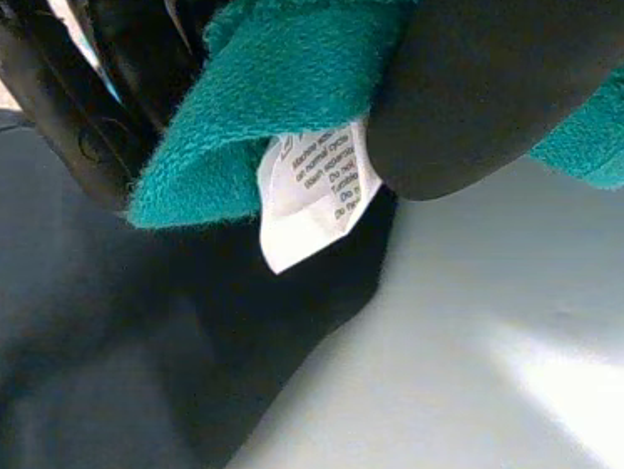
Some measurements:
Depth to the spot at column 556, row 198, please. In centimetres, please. 17.4 cm
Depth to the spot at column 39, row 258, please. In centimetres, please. 18.7 cm
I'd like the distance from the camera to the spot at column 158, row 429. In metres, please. 0.180 m
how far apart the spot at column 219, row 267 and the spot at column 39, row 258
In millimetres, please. 53 mm
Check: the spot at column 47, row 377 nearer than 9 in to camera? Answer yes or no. yes
